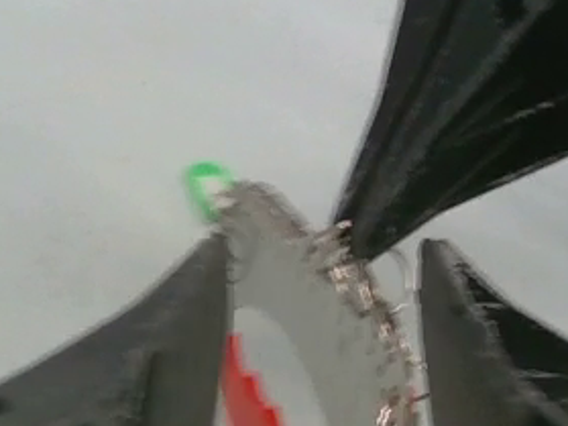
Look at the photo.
Looking at this photo, what's the depth of the point at 400,416 (metres)? Answer: I'd estimate 0.193 m.
Looking at this photo, what's the depth of the point at 467,378 (metres)? Answer: I'd estimate 0.089 m.
Looking at this photo, what's the depth of the point at 524,424 (metres)? Answer: I'd estimate 0.067 m.
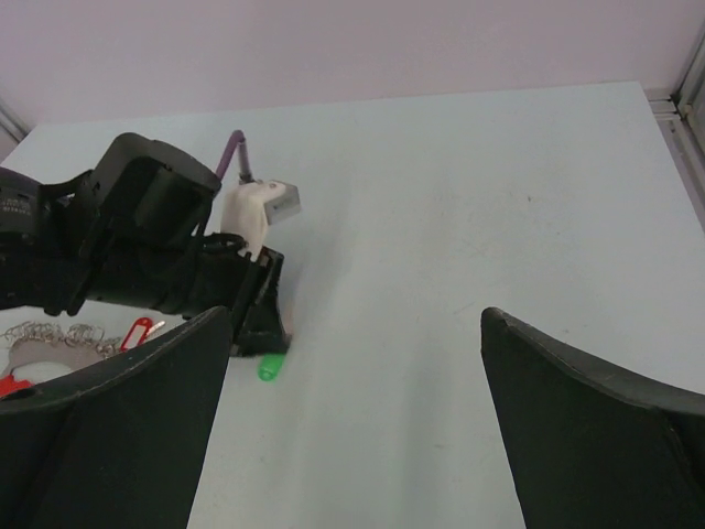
Looking at this photo, what's the depth of the point at 458,348 (metres)? Answer: I'd estimate 0.422 m.
Looking at this photo, what's the depth of the point at 72,120 (metres)? Answer: I'd estimate 0.832 m.
Looking at this photo, what's the depth of the point at 121,28 (metres)? Answer: I'd estimate 0.662 m.
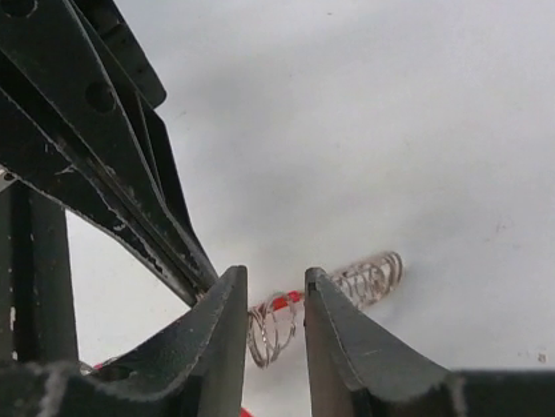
Looking at this photo, what's the depth of the point at 418,80 (metres)? Answer: I'd estimate 0.329 m.
Looking at this photo, what's the depth of the point at 77,81 (metres)? Answer: I'd estimate 0.144 m.
Looking at this photo, what's the depth of the point at 398,128 (metres)? Answer: I'd estimate 0.319 m.
